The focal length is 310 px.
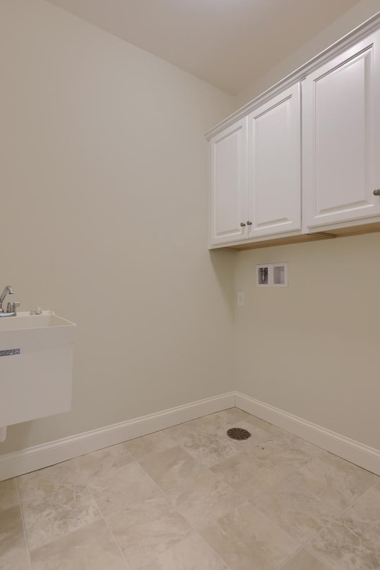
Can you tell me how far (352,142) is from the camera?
5.08 feet

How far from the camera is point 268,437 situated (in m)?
2.14

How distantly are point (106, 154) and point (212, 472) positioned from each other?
206 centimetres

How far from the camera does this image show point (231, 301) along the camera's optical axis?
270cm

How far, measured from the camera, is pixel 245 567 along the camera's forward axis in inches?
46.2

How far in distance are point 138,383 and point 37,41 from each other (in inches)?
87.6

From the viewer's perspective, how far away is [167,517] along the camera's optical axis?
142 centimetres

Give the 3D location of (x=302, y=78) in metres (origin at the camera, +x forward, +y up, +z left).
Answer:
(1.79, 1.21, -0.66)

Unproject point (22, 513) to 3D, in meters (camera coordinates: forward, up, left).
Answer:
(1.44, -1.07, 0.78)

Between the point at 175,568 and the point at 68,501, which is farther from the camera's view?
the point at 68,501

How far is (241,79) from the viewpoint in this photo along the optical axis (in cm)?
252

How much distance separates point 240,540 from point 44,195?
1988mm

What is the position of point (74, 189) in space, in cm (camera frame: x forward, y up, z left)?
(190, 59, 72)

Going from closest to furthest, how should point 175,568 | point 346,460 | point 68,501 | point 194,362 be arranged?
1. point 175,568
2. point 68,501
3. point 346,460
4. point 194,362

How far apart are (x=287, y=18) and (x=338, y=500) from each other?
9.19 feet

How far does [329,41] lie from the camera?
6.57ft

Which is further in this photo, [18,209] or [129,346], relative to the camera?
[129,346]

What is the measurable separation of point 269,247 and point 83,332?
149 centimetres

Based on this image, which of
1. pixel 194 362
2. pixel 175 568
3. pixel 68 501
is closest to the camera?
pixel 175 568

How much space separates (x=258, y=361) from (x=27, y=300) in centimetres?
174

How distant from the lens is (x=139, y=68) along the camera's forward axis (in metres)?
2.17

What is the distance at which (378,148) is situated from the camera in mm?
1453

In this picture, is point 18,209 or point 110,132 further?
point 110,132
